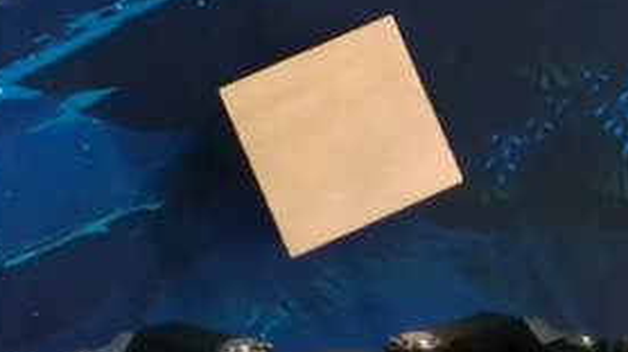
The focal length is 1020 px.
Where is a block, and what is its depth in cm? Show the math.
Pixel: (319, 109)
Opposite edges: (256, 173), (428, 99)
Apparent size = sqrt((428 - 256)**2 + (173 - 99)**2) = 187 px
Physical size ~ 5.8 cm
Distance from the camera = focal length * physical size / apparent size = 1020 * 5.8 / 187 = 31.6 cm
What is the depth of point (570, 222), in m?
0.40
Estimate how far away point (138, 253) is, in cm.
38.6
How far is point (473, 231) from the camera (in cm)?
39.3
